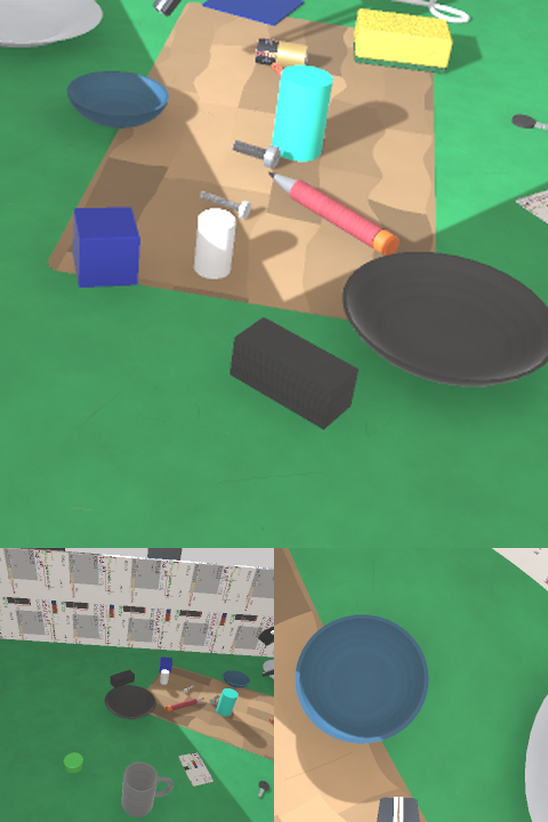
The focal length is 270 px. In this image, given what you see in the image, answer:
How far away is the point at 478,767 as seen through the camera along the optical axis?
197mm

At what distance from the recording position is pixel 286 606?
20.2cm

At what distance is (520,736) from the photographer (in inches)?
8.26

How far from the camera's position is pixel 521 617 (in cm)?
24.1

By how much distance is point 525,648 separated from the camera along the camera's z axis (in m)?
0.23

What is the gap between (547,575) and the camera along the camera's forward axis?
402 mm

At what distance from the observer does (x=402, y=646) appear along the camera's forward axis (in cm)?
19.5

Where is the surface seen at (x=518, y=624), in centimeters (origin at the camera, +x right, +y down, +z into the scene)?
(10.2, -5.7, 23.8)

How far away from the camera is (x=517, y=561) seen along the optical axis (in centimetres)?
42.0

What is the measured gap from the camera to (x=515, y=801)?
0.640 ft

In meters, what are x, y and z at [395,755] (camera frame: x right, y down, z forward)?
(-0.011, 0.051, 0.189)
